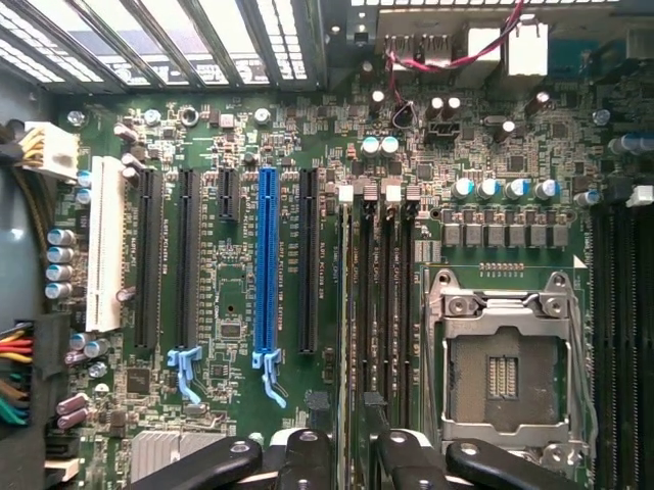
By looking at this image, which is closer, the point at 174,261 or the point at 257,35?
the point at 257,35

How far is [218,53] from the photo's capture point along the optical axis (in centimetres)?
17.6

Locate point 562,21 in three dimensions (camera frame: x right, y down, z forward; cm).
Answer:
(10.5, -10.2, 17.7)

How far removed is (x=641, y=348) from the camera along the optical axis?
193mm

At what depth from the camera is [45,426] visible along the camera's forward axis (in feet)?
0.670

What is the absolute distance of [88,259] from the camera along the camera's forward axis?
0.691 feet

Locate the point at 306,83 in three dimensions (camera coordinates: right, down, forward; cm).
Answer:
(-1.0, -8.4, 20.1)

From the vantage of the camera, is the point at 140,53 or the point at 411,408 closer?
the point at 140,53

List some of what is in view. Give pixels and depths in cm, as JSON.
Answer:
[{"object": "empty CPU socket", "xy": [506, 366], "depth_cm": 19.6}, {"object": "motherboard", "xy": [234, 153], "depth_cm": 21.0}]

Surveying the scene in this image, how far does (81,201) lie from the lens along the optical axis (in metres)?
0.204

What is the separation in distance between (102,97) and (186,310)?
0.125 meters

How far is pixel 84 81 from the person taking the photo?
0.201m

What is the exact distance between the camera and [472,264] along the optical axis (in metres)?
0.201

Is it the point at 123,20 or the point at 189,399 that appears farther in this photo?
the point at 189,399

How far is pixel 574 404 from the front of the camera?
0.194m

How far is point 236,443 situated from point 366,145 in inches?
5.74

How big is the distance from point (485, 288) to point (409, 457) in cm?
12.1

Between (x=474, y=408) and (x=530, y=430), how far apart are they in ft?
0.091
